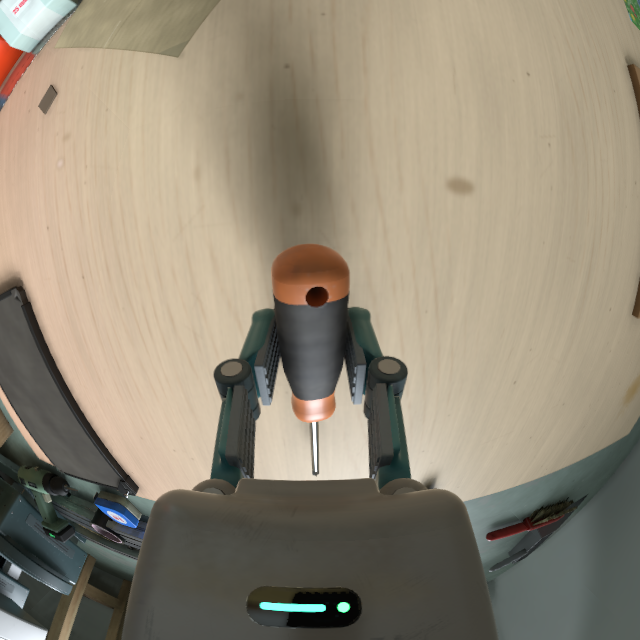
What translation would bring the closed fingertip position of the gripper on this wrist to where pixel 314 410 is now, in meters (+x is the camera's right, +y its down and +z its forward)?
(0.001, 0.038, 0.015)

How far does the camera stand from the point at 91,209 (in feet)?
0.488

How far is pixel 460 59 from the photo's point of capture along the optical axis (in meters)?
0.112

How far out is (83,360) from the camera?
0.662 feet

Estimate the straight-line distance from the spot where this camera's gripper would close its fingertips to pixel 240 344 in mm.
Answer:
79

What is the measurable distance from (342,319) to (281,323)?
1.00 inches

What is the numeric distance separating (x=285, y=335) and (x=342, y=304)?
0.027m

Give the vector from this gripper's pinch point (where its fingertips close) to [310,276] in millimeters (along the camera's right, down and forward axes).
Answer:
(1, -28, -34)

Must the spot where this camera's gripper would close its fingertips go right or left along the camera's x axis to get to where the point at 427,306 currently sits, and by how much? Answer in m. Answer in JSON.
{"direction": "right", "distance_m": 0.078}

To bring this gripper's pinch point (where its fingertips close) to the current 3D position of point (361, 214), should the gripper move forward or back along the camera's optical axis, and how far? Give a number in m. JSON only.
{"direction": "forward", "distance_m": 0.024}

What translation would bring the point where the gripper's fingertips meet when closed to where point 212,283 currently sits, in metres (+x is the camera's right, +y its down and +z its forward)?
(-0.067, -0.036, 0.040)

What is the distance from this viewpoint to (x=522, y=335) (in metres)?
0.196

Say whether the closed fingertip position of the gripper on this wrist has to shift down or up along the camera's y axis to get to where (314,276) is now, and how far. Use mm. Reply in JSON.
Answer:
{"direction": "up", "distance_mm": 28}

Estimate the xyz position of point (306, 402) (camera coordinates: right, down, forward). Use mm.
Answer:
(-7, 44, 146)

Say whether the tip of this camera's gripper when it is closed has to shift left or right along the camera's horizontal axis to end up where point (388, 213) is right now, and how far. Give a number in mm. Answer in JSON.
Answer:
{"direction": "right", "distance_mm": 46}

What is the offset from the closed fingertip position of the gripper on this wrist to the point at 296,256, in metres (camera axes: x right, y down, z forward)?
(-0.005, -0.036, -0.030)

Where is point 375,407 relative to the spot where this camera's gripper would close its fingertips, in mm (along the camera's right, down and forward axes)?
(22, 17, -47)

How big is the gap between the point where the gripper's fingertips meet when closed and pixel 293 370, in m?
0.016

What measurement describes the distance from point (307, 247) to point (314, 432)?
4.88 inches

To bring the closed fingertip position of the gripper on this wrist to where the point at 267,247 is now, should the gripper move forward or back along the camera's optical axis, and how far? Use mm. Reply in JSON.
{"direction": "forward", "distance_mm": 31}
